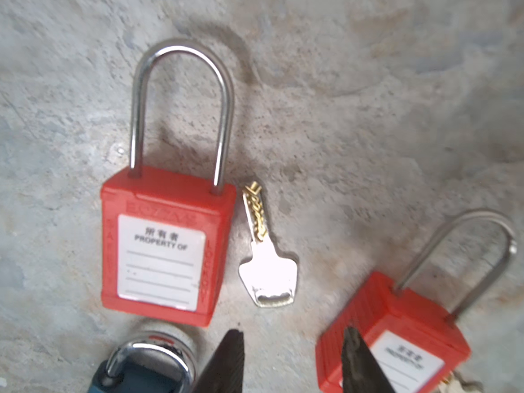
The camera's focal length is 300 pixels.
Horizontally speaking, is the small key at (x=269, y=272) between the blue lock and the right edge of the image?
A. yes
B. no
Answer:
A
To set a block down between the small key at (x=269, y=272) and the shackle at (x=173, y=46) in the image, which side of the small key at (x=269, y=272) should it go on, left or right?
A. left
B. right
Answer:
A
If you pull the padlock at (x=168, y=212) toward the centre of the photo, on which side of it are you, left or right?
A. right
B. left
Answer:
A
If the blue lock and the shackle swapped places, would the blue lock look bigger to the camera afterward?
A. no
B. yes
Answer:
B
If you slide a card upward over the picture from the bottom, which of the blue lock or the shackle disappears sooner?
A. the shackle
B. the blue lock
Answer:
B
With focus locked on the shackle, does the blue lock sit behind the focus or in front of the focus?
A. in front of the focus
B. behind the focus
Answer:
B
